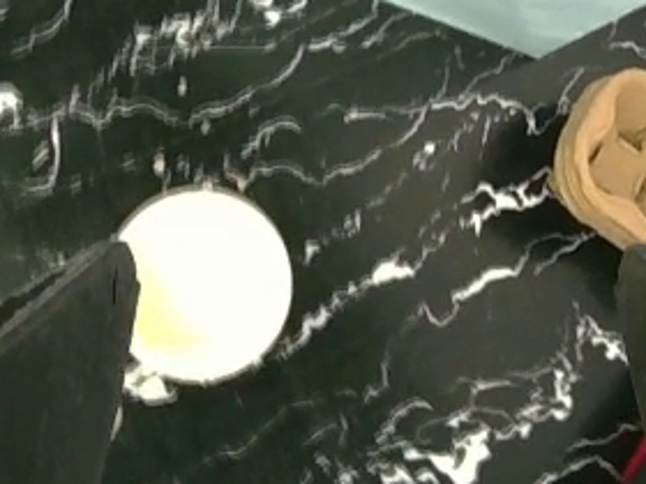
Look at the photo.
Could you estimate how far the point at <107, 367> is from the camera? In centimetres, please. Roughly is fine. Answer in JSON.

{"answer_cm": 14}

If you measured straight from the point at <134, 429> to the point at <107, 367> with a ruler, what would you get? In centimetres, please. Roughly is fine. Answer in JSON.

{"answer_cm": 39}

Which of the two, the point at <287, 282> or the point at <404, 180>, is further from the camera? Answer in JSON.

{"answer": "point at <404, 180>"}

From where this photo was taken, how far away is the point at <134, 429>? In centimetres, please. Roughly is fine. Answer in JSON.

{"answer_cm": 51}

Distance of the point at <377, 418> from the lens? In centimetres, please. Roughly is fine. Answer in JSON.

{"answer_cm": 56}

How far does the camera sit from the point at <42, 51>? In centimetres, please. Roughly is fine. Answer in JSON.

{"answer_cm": 51}

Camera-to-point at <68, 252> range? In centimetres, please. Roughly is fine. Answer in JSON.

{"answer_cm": 51}

